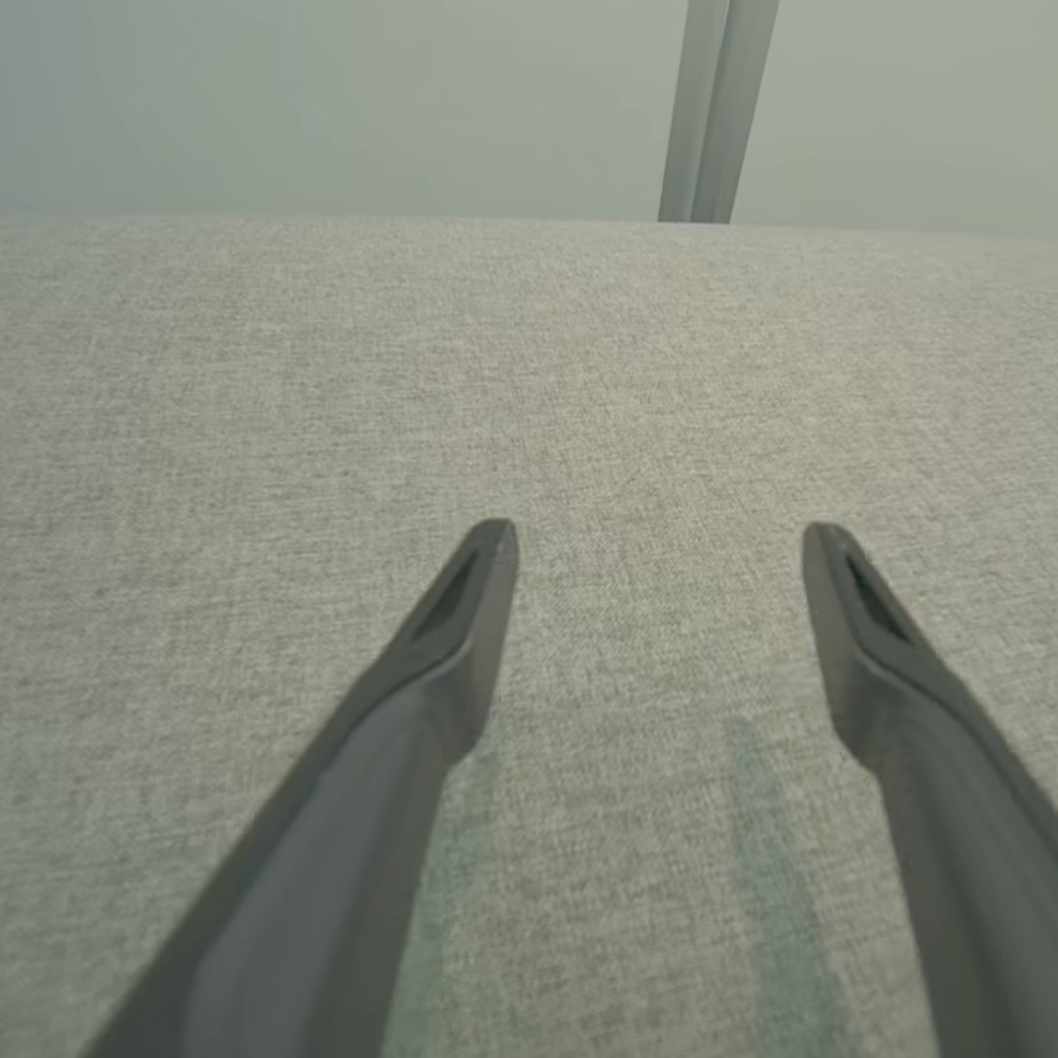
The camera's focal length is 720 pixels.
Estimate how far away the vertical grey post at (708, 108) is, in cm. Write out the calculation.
Real size ≈ 6.9 cm
Edges: (675, 102), (753, 117)
Apparent size = √((753 - 675)² + (117 - 102)²) = 79 px
Depth = focal length · real size / apparent size = 720 · 6.9 / 79 = 62.9 cm
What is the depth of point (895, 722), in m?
0.075
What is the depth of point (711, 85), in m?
0.578
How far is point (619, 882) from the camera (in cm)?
10.9
